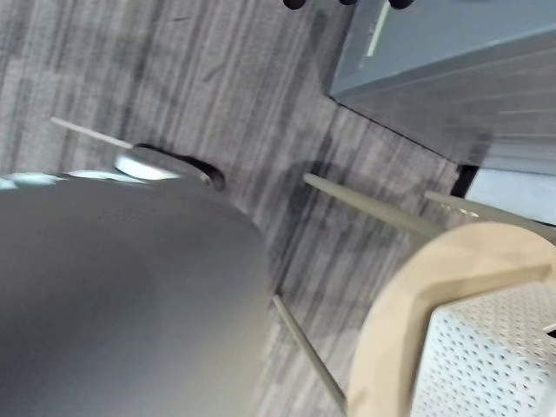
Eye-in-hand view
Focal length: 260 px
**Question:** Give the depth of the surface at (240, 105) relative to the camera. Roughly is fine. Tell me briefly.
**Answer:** 24 inches from the camera.

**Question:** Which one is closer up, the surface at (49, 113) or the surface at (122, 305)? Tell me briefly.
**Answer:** I'd say the surface at (122, 305).

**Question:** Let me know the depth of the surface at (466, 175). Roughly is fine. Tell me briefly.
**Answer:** Looks like 33 inches.

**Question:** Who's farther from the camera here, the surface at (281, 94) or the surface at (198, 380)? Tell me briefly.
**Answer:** Looks like the surface at (281, 94).

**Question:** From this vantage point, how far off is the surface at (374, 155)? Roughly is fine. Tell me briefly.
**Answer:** That's 29 inches.

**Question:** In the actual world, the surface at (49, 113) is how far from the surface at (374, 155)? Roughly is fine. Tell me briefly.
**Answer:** The distance is about 29 inches.

